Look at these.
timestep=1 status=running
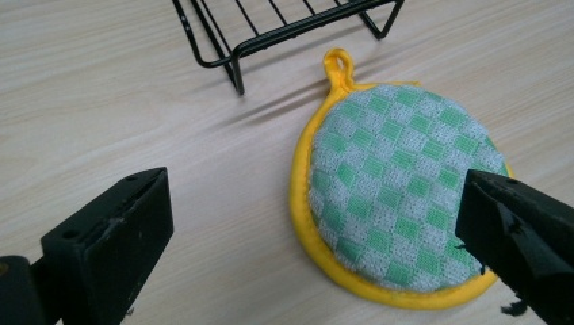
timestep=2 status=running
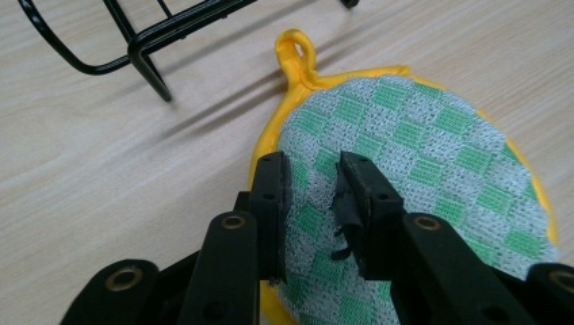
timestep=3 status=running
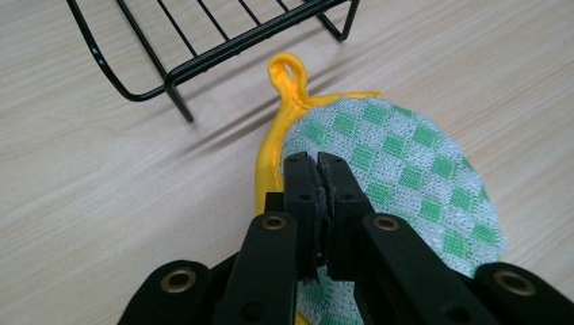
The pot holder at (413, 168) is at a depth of 14.2 cm.
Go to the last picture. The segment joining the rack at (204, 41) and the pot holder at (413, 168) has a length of 14.5 cm.
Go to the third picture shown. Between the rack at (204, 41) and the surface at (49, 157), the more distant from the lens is the rack at (204, 41).
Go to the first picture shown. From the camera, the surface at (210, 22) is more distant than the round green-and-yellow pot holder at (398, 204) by 6.5 cm.
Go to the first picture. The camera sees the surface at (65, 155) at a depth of 16.9 cm.
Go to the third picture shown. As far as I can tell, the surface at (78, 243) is 14.5 cm from the camera.
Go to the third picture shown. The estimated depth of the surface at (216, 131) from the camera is 16.7 cm.
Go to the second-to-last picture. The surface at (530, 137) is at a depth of 14.5 cm.
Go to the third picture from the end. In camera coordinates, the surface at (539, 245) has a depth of 6.3 cm.
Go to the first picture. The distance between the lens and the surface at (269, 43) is 15.3 cm.
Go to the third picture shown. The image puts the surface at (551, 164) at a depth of 16.6 cm.
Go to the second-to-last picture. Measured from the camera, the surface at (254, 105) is 14.2 cm away.
